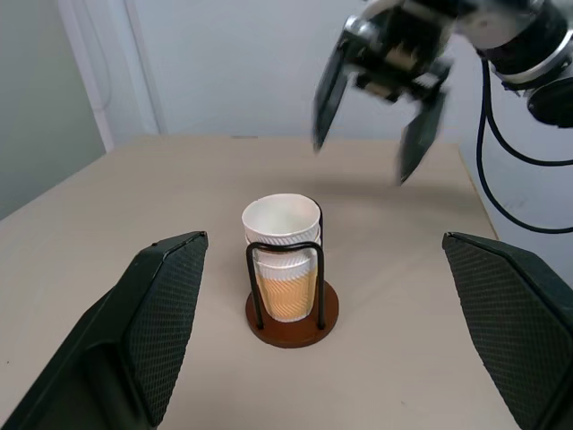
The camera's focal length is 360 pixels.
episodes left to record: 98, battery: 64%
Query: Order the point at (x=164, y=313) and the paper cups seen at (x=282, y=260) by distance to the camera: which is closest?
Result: point at (x=164, y=313)
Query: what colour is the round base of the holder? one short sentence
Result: The round base is brown.
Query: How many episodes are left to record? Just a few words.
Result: 98 episodes left
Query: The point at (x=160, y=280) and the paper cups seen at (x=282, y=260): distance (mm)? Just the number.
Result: 233
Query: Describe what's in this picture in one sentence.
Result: A stack of paper cups sits in a black wire holder with a round brown base on a light tabletop, with gripper fingers at the lower edges and another robot arm blurred in the background.
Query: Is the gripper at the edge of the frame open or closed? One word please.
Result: Open
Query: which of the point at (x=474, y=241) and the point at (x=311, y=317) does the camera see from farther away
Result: point at (x=311, y=317)
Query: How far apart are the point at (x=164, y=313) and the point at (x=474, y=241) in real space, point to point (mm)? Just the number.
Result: 75
